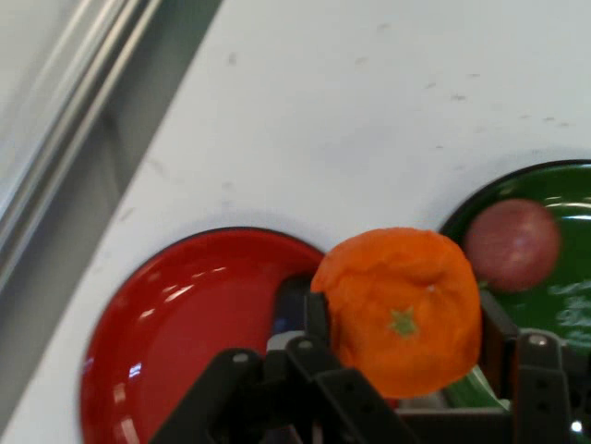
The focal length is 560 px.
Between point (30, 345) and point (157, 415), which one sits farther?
point (30, 345)

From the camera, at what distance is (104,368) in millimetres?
455

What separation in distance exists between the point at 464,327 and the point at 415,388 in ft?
0.08

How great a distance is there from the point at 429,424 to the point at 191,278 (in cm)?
37.9

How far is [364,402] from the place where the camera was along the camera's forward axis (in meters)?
0.10

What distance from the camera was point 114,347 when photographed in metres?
0.46

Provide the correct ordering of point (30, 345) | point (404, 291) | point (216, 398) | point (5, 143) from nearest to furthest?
point (216, 398) < point (404, 291) < point (5, 143) < point (30, 345)

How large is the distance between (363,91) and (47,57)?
1.243 ft

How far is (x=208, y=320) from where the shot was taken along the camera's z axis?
459mm

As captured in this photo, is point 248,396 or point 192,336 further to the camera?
point 192,336

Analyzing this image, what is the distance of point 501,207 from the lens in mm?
380

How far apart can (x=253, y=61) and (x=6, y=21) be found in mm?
332

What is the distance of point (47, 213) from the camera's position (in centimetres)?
73.2

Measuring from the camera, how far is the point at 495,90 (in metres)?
0.47

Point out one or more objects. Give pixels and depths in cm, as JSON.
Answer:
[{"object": "round orange fruit", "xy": [402, 311], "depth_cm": 16.8}]

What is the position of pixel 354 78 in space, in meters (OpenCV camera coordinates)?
(0.053, -0.130, 0.509)

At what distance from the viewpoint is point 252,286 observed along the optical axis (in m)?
0.46

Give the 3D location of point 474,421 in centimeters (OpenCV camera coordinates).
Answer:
(3.4, 3.9, 10.9)
